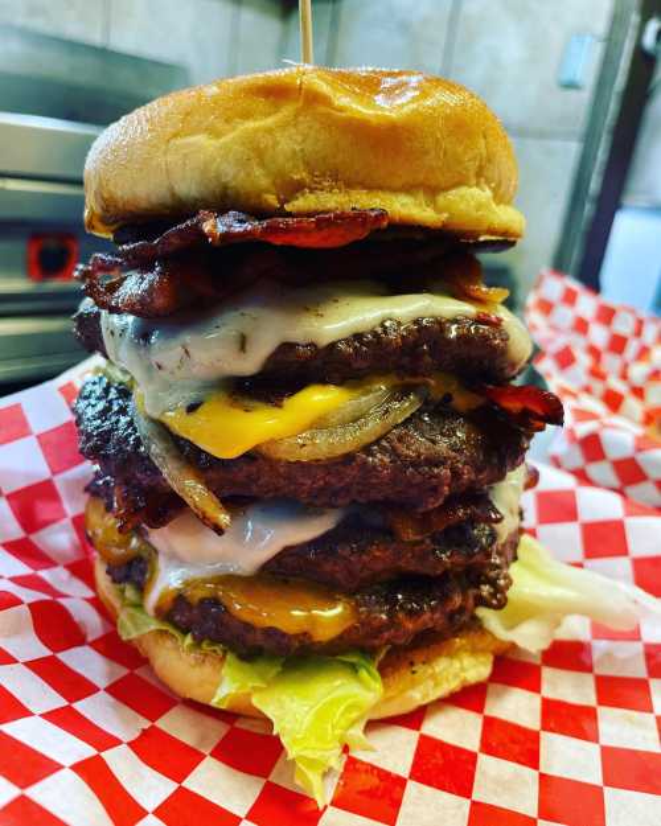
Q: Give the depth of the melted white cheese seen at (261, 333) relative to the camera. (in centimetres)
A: 26.9
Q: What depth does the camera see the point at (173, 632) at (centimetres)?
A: 30.1
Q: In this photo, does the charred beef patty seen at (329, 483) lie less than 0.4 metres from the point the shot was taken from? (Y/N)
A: Y
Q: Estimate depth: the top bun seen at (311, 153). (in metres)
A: 0.261
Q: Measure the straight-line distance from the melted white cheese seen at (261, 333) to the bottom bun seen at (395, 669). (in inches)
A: 4.1
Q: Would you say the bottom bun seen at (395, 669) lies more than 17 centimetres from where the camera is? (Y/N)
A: Y
